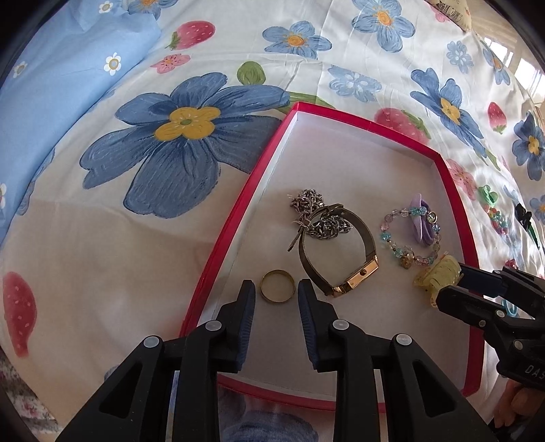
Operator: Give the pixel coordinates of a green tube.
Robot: Not in the image.
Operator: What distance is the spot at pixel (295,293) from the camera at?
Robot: 13.1cm.
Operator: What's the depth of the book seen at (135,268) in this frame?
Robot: Not in the image.
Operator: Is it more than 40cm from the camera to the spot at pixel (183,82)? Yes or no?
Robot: No.
